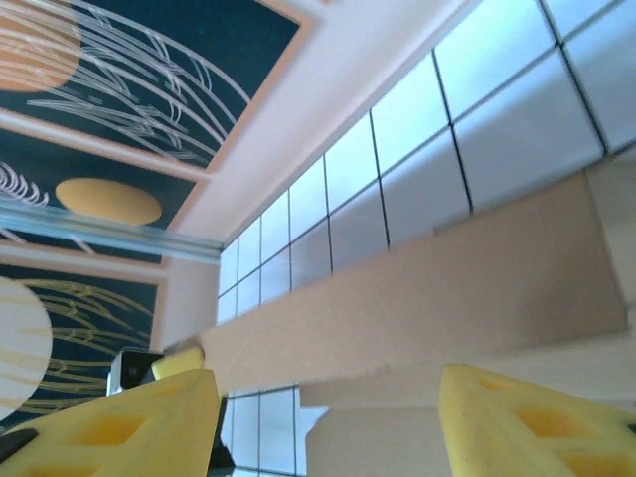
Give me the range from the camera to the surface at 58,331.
27.5 in

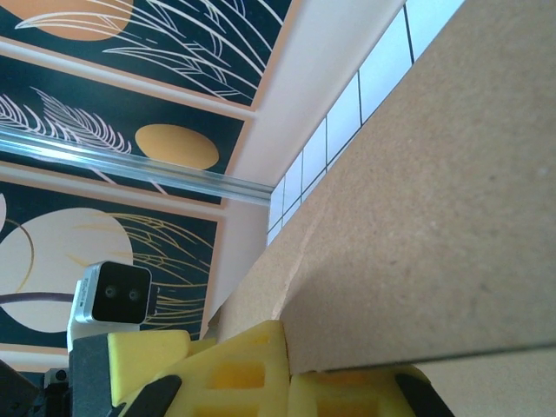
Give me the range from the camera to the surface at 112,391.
6.0 in

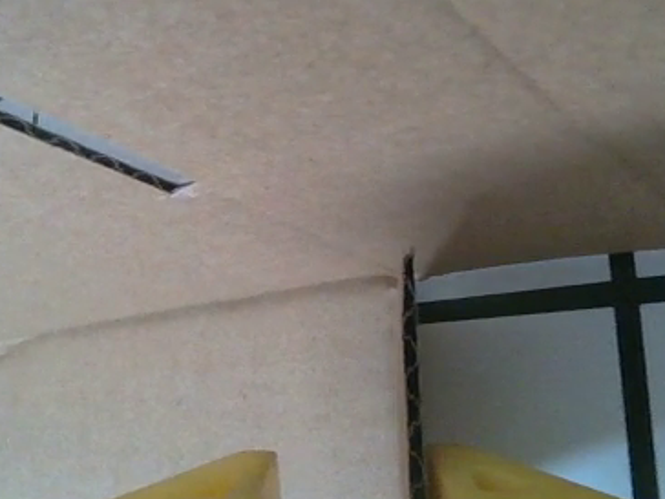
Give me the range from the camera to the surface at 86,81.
3.0 in

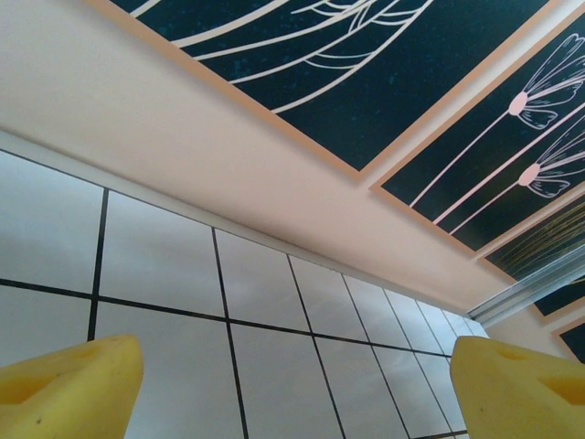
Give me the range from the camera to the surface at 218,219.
14.1 in

